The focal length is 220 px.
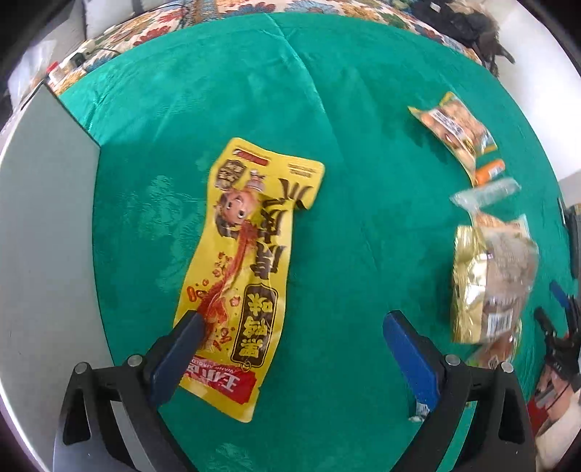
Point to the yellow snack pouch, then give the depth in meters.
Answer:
(247, 261), 0.132 meters

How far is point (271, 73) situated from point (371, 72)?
0.371 feet

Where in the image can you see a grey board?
[40, 236]

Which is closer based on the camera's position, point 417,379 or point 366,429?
point 417,379

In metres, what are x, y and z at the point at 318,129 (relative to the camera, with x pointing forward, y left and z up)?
(0.154, -0.019, 0.093)

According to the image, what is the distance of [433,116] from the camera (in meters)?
0.155

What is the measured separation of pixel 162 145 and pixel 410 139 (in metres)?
0.211

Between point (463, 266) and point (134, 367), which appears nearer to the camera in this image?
point (134, 367)

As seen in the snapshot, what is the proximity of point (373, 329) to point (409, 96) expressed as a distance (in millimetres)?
239

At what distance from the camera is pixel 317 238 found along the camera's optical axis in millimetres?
139

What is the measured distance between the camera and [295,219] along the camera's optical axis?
5.50 inches

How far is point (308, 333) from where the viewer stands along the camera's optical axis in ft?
0.422

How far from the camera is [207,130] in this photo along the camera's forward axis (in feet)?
0.478

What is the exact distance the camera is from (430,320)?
0.450ft

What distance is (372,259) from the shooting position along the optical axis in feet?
0.461

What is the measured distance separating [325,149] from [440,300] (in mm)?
143

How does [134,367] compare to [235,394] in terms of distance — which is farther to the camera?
[235,394]

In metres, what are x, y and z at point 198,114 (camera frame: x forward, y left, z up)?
(0.147, 0.078, 0.111)

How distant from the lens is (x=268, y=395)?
119mm
